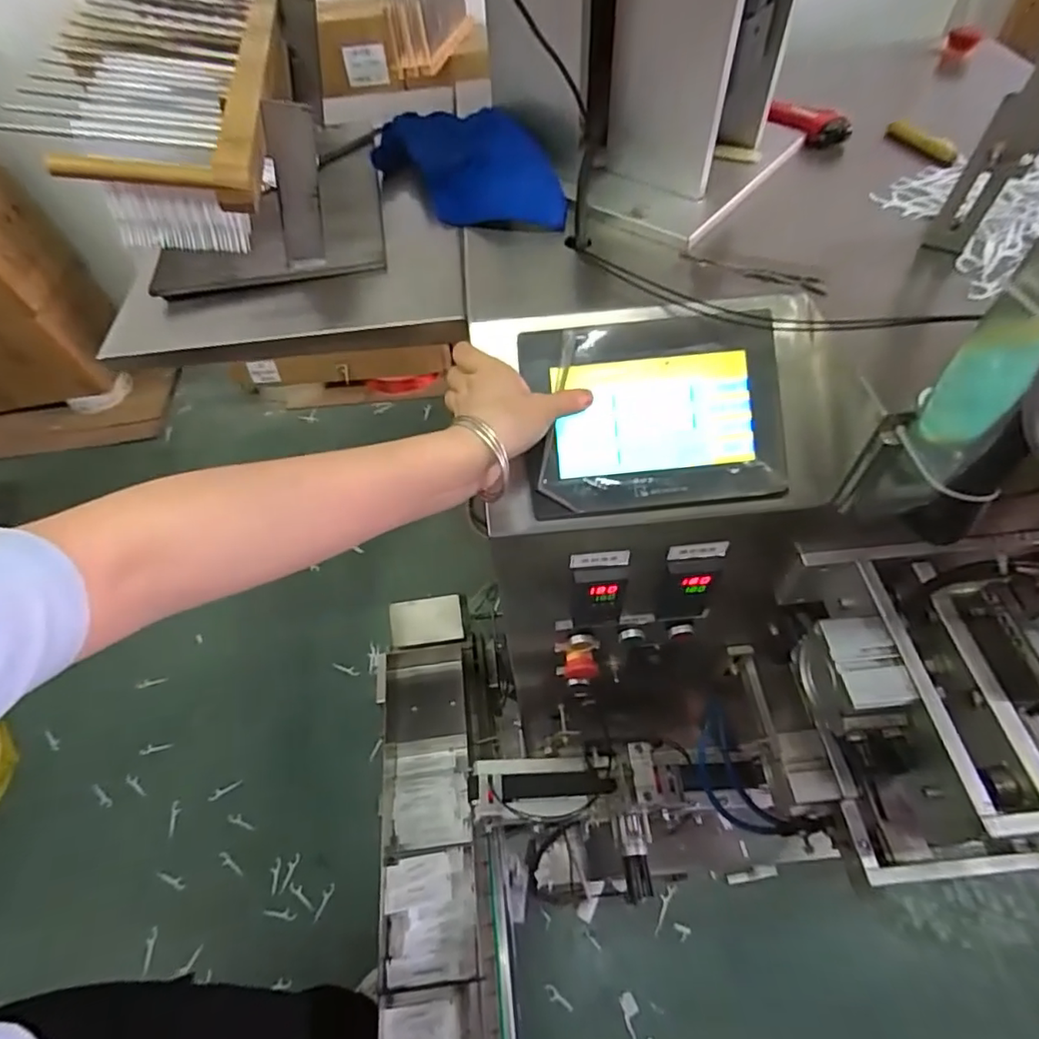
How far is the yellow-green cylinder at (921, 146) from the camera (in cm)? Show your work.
Edge pixels: (888, 125), (957, 160)
Physical size ~ 7.7 cm
Size in the image = sqrt((957 - 888)**2 + (160 - 125)**2) = 77 px
Focal length ~ 580 px
Depth = focal length * physical size / size in the image = 580 * 7.7 / 77 = 58.0 cm
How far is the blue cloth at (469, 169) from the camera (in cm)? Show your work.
Edge pixels: (372, 164), (557, 172)
Physical size ~ 17.8 cm
Size in the image = sqrt((557 - 372)**2 + (172 - 164)**2) = 185 px
Depth = focal length * physical size / size in the image = 580 * 17.8 / 185 = 55.8 cm
